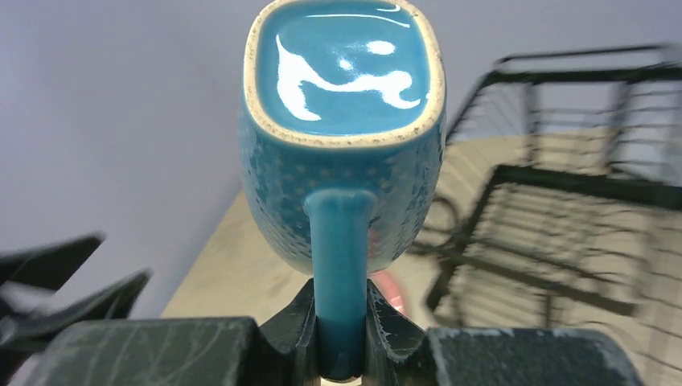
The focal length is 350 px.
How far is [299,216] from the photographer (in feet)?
0.309

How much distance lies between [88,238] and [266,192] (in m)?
0.400

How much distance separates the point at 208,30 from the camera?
77.7cm

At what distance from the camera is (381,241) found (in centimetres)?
10.7

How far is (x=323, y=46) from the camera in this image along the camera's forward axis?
90mm

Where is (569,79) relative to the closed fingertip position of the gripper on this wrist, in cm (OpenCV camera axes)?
(25.6, -17.1, 24.7)

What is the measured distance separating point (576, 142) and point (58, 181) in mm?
949

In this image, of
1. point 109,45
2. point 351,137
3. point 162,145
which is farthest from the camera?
point 162,145

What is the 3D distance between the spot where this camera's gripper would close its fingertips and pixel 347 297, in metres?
0.054

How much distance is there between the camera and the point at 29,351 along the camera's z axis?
272mm

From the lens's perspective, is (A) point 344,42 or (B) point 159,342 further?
(A) point 344,42

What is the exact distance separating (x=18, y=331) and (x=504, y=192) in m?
0.633

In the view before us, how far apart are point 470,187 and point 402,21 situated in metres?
0.602

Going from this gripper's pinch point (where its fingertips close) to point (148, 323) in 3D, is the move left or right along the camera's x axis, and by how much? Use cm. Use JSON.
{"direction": "left", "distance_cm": 1.7}

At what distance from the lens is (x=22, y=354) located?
0.285m

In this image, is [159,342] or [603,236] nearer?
[159,342]

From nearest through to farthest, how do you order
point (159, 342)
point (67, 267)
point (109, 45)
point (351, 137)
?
1. point (159, 342)
2. point (351, 137)
3. point (67, 267)
4. point (109, 45)

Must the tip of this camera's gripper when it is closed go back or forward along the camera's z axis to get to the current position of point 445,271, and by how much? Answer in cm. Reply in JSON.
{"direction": "forward", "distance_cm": 36.2}

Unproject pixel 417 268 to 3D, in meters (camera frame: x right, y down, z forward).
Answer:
(0.119, 0.120, 0.590)

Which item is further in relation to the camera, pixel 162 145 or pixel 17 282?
pixel 162 145

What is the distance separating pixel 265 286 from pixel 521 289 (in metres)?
0.467

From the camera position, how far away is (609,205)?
0.501m

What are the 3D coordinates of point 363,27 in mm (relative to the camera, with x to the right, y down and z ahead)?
(4, -45, 92)

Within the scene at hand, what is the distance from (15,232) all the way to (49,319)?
42.7cm

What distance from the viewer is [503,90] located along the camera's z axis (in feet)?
2.109

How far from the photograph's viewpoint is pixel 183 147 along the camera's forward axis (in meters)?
0.853

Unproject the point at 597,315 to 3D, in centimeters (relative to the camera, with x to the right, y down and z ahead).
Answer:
(30.6, 14.5, 42.2)
